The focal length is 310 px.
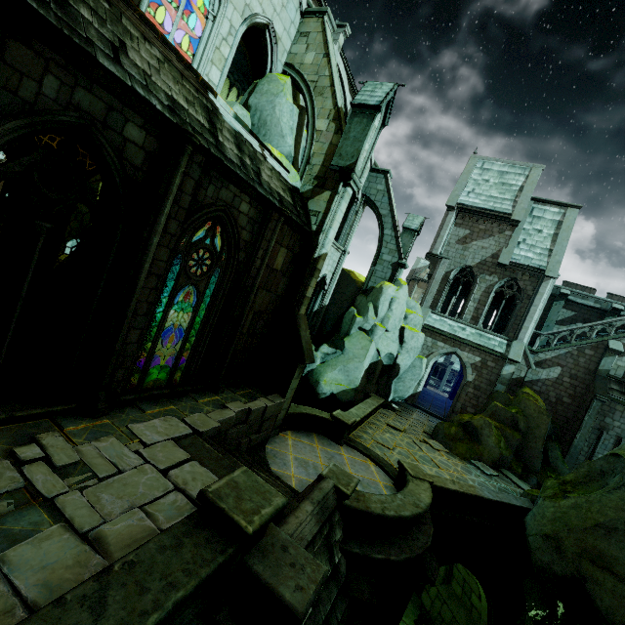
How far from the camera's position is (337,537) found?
7398 millimetres

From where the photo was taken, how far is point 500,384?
22.1 meters

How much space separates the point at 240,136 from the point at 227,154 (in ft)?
4.71

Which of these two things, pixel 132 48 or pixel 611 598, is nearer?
pixel 132 48

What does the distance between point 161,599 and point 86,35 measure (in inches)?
275

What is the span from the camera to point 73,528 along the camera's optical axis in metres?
3.92

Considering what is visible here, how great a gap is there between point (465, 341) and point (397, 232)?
961 centimetres

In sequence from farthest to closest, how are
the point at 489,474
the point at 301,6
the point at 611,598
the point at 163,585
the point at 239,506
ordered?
the point at 489,474
the point at 301,6
the point at 611,598
the point at 239,506
the point at 163,585

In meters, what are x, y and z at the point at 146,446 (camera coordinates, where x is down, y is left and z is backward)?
(2.55, 3.15, -5.94)

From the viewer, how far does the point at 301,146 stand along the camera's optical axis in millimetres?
13203

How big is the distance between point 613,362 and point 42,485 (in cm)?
2879

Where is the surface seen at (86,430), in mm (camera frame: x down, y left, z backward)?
(2155, 4140, -5723)

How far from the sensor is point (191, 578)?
318 centimetres

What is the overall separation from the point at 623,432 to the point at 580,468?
12.5m

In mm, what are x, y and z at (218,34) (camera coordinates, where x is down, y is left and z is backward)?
(-8668, 2940, -9750)

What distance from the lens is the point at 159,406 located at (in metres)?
7.39

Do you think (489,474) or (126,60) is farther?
(489,474)

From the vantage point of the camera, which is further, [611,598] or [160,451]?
[611,598]

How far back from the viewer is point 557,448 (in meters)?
19.0

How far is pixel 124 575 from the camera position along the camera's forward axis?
297 cm

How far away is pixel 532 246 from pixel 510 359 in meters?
8.82

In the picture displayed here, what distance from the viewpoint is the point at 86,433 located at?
5.65m

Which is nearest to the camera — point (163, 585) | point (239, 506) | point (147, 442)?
point (163, 585)
